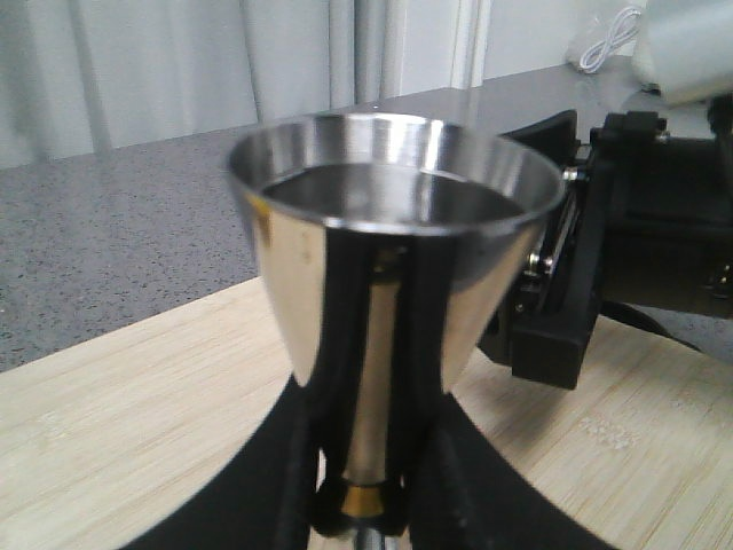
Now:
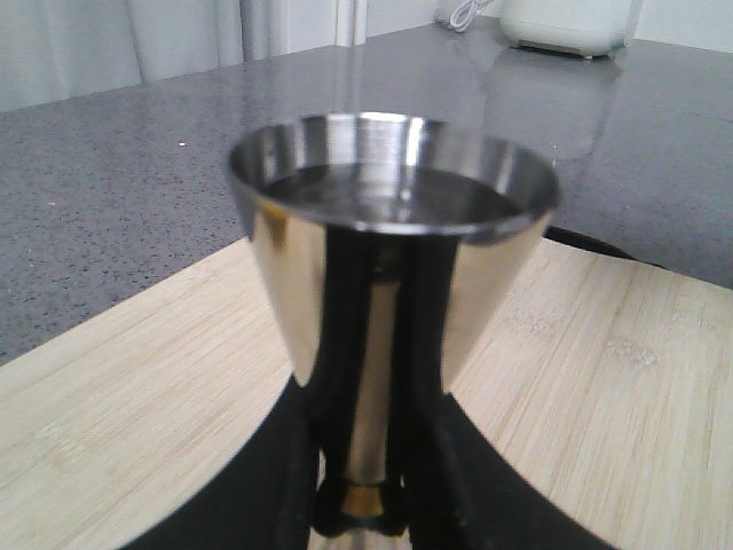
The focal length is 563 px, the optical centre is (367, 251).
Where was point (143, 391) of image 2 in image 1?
[129, 396]
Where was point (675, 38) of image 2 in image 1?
out of view
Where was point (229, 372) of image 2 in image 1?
[203, 392]
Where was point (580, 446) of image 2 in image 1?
hidden
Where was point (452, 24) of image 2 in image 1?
[582, 66]
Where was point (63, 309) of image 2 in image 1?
[114, 318]
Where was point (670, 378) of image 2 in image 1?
[636, 468]
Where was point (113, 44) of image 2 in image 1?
[234, 88]
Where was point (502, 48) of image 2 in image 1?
[632, 91]
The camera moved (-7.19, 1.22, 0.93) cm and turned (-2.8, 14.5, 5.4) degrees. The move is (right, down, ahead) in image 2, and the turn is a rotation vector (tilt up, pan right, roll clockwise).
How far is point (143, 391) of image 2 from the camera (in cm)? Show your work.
Match in image 1: (129, 396)
Lens distortion: small
Corrected for the turn = (129, 396) rotated by (2.8, -14.5, -5.4) degrees = (-42, 419)
Shift in x = -42 - 143 = -185 px
Pixels from centre = -42 - 367 = -409 px
Depth = (focal length * move right - pixels from centre * move ahead) / shift = (563 * (-7.19) - (-409) * 0.93) / (-185) = (-4047.97 - (-380.37)) / (-185) = -3667.6 / (-185) = 19.8 cm
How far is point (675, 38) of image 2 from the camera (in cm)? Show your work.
Match in image 1: out of view, so can't triangulate
Depth by eye: about 112.8 cm
